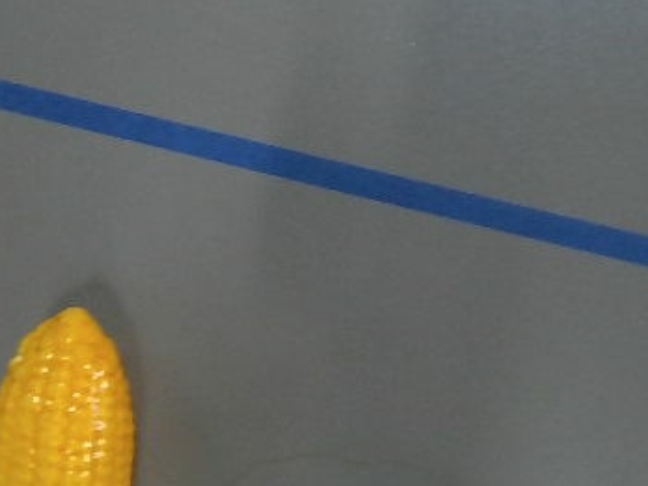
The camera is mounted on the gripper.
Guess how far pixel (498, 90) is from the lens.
26.6 cm.
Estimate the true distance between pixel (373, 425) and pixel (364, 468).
1.4 cm.
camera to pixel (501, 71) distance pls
26.6 cm.
